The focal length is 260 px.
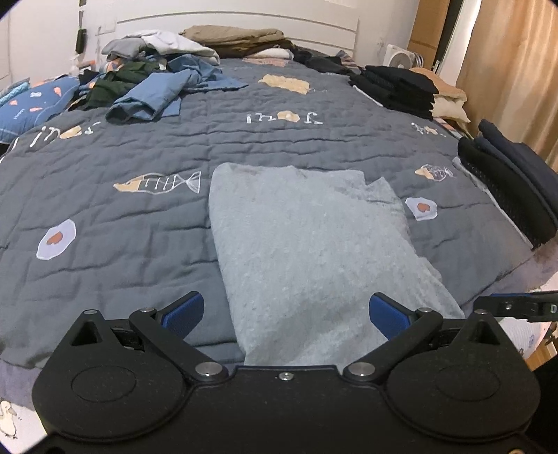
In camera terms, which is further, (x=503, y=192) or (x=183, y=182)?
(x=503, y=192)

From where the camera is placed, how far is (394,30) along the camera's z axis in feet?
5.07

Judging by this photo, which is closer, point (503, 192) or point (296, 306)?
point (296, 306)

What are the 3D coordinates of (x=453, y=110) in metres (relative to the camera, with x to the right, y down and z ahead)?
(1.075, -0.774, 1.294)

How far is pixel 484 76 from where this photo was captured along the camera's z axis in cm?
109.1

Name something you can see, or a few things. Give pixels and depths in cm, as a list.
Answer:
- grey quilted bedspread (139,216): 29.1 cm

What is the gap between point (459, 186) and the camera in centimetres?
49.1

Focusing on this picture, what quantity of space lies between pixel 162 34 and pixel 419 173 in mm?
1100

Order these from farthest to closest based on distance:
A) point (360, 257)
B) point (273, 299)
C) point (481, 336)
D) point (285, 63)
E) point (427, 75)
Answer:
point (427, 75), point (285, 63), point (360, 257), point (273, 299), point (481, 336)

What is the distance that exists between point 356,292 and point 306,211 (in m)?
0.10

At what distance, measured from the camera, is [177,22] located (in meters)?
1.16

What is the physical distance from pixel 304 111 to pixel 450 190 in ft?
1.36

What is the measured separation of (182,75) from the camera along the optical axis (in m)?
0.59

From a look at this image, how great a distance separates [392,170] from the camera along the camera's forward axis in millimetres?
485

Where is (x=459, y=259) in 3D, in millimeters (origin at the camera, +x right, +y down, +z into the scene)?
(264, 45, 332)

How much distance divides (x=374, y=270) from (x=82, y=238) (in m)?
0.34

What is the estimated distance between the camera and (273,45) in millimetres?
1292

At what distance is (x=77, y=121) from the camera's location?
46.1 cm
